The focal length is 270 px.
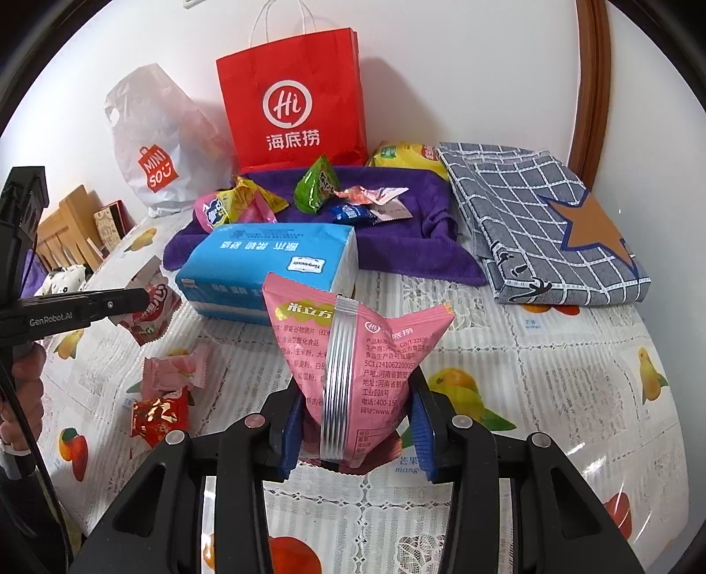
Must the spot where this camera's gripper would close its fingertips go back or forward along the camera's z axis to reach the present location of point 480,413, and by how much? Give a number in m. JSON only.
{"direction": "forward", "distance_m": 0.038}

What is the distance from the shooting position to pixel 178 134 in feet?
1.056

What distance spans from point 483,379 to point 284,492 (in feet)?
0.533

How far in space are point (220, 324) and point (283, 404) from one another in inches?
7.36

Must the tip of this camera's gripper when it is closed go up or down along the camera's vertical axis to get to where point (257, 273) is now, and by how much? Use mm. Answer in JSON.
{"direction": "up", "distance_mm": 56}

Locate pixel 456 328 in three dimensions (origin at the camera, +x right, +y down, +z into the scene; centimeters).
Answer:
(8.3, 2.4, 22.0)

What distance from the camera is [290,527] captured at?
0.396 ft

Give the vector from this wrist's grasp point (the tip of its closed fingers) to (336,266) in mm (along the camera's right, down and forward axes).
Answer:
(-16, -61, 68)

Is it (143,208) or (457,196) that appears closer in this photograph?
(457,196)

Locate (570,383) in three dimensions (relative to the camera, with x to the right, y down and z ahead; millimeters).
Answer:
(178, 70, 169)

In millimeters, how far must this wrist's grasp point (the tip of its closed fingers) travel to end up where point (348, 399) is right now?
44

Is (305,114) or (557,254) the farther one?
(305,114)

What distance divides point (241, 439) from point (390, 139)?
54.1cm

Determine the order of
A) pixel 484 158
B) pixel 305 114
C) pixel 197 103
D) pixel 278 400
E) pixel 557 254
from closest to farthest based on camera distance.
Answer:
pixel 278 400 → pixel 557 254 → pixel 305 114 → pixel 484 158 → pixel 197 103

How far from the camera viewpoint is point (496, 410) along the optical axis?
0.167 m

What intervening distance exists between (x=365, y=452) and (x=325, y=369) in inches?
1.38

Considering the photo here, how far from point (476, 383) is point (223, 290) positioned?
21.1cm

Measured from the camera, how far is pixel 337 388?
3.40 inches

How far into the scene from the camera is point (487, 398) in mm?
175

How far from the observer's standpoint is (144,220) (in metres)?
0.447

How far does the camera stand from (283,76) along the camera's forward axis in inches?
11.61

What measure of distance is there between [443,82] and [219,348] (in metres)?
0.547

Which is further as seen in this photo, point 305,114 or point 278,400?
point 305,114

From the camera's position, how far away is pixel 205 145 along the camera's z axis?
374 mm

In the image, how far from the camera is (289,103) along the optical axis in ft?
1.085

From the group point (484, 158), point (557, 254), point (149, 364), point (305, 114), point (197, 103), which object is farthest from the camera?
point (197, 103)

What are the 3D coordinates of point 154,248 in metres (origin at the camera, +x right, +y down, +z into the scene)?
(-0.337, -0.085, 0.352)
